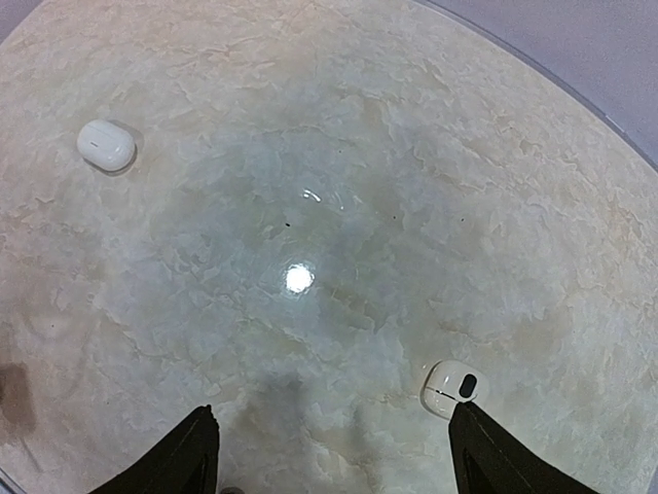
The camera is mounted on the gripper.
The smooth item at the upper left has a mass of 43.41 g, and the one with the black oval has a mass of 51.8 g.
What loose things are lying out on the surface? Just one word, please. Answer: Cases
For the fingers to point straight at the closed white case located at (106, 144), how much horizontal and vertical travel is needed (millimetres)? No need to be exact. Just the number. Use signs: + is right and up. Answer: (-197, 60)
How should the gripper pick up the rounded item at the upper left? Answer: Gently, by its opposite sides
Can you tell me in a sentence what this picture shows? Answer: Two small, rounded, whitish cases lie apart on a shiny, marble-patterned surface, with a pair of black gripper fingers at the bottom edge.
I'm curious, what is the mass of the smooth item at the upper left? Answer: Its mass is 43.41 g.
